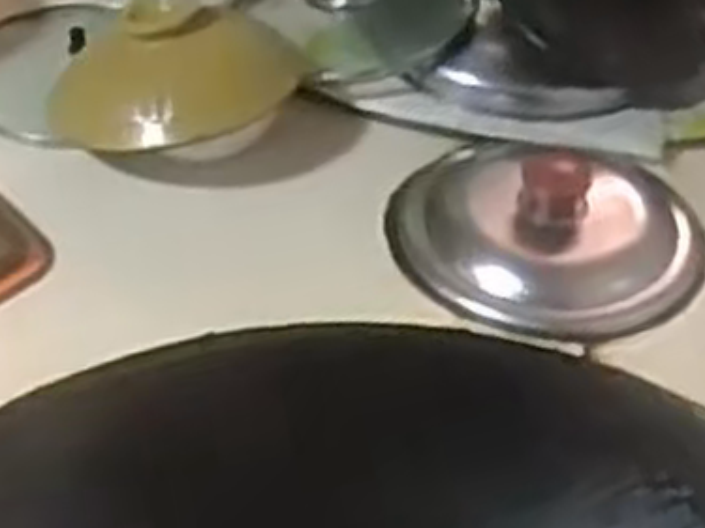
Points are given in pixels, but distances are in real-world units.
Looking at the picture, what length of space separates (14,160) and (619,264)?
0.376m

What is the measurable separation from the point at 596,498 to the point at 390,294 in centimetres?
16.2

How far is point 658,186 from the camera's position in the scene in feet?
2.941

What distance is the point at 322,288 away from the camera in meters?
0.829

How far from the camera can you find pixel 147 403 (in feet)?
2.575

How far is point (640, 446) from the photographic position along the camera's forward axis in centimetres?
78.4

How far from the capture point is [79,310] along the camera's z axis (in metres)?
0.809

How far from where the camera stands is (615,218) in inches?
34.99

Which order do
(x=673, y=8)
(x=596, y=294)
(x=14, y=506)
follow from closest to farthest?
(x=14, y=506), (x=596, y=294), (x=673, y=8)

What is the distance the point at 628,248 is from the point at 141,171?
30.0 cm

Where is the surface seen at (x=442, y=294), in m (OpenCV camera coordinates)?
(0.052, 0.017, 0.838)

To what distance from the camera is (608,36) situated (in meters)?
0.945

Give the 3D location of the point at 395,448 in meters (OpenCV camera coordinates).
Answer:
(0.024, 0.101, 0.806)

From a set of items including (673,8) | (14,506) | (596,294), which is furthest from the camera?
(673,8)

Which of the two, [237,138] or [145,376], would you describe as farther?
[237,138]

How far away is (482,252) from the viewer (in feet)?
2.822

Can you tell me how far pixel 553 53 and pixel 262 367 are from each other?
30.6 cm

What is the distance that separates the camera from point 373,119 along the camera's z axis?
0.958m

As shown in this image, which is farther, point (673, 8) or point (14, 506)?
point (673, 8)

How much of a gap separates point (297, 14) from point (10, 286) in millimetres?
312

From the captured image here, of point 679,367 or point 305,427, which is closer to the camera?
point 305,427

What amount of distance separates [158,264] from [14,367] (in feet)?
0.349

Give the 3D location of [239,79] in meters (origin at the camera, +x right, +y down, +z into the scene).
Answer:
(-0.068, -0.111, 0.883)
